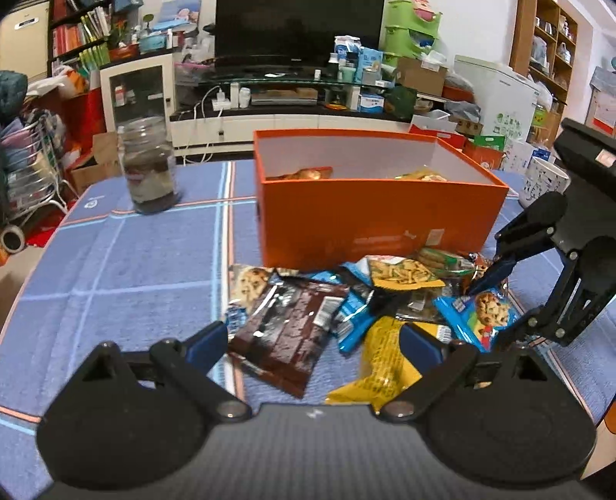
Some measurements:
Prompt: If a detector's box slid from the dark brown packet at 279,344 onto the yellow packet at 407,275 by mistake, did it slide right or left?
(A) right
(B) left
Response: (A) right

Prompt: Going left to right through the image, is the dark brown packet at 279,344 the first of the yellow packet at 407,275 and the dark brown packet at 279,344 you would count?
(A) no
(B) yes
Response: (B) yes

